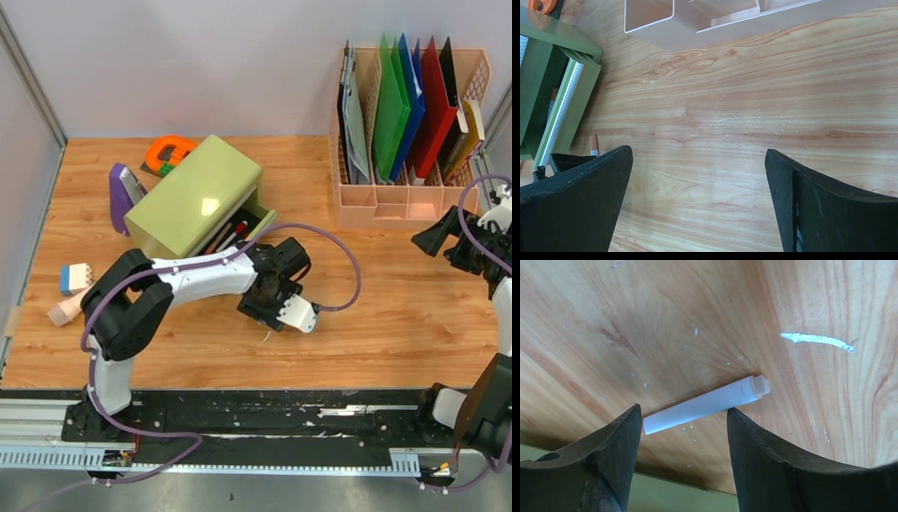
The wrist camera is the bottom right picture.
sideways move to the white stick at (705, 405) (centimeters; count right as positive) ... +1.3
